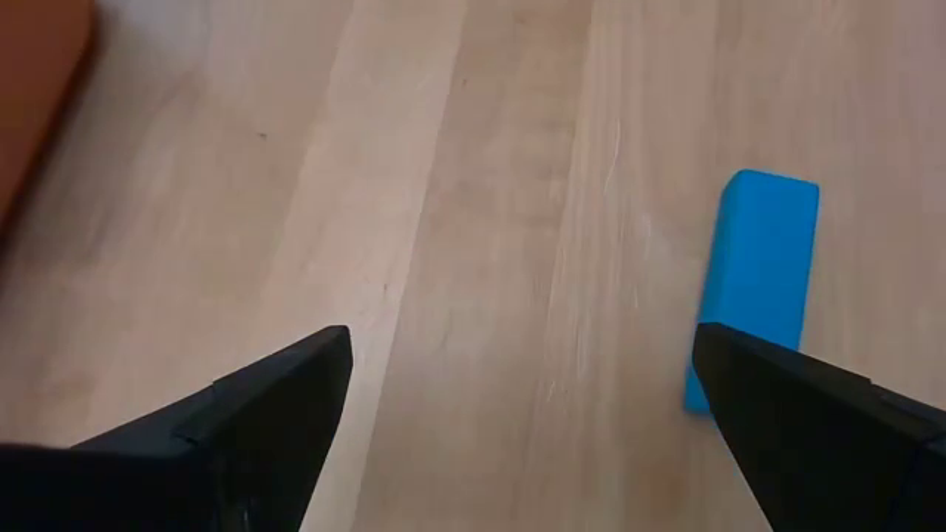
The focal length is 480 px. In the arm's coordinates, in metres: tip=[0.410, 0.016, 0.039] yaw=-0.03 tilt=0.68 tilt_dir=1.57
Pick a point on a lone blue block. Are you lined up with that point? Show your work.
Lone blue block: at (754, 281)
Going straight down, the gripper lands at: (513, 374)
Error right in the picture ~ 0.069 m
Error up in the picture ~ 0.024 m
Picture right, in the arm's axes = (cos(yaw), sin(yaw)) = (cos(-0.03), sin(-0.03)) = (1.000, -0.030)
Picture up, in the arm's axes = (-sin(yaw), cos(yaw)) = (0.030, 1.000)
Move = error right * picture right + error up * picture up = 0.069 * (1.000, -0.030) + 0.024 * (0.030, 1.000) = (0.070, 0.022) m
Target = tip + move = (0.410, 0.016) + (0.070, 0.022) = (0.480, 0.038) m
Length of the move = sqrt(0.070**2 + 0.022**2) = 0.073 m
Lined up (within 0.02 m)? 0.073 >= 0.02, so no
